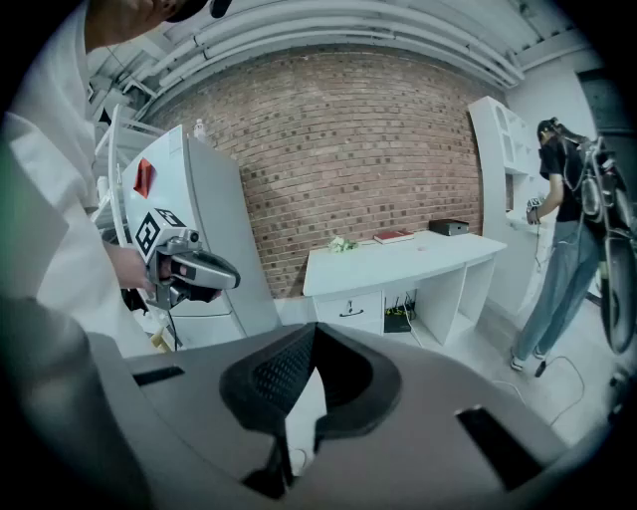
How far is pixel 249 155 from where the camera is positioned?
0.945 m

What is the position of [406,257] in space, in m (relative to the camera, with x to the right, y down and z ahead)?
(0.449, 0.027, 0.717)

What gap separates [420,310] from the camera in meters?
1.125

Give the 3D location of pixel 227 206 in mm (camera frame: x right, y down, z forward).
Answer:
(-519, -256, 748)

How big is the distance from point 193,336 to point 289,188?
1.144 meters

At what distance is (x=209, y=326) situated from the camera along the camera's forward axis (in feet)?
2.060

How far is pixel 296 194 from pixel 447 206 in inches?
51.10

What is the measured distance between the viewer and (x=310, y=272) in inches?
30.40

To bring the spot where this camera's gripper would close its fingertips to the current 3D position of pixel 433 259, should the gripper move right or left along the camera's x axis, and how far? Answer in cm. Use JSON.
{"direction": "right", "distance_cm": 55.4}

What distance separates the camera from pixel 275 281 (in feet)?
4.062

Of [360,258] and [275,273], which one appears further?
[275,273]

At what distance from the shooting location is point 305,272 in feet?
3.995

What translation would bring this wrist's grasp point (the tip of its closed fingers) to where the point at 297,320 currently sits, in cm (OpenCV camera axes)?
(-21.1, 59.6, 124.7)

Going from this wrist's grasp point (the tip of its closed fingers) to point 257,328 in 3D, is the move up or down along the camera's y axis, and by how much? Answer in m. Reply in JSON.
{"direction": "down", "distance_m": 0.426}

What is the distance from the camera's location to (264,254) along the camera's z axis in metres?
1.168

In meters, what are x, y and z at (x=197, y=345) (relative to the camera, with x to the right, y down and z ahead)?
(-0.751, 0.570, 0.682)

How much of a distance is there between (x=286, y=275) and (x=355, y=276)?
73.0 cm

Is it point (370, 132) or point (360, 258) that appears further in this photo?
point (370, 132)

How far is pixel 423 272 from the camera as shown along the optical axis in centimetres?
56.0

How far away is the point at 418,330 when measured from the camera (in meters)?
1.037

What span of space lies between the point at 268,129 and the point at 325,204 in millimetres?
714

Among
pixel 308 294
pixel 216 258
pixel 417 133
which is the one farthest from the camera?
pixel 417 133

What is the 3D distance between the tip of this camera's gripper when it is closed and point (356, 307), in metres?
0.627

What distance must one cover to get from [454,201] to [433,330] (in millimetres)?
1120

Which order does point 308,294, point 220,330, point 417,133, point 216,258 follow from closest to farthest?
point 216,258 < point 308,294 < point 220,330 < point 417,133

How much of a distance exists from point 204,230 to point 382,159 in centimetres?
120.3

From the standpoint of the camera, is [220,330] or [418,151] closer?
[220,330]
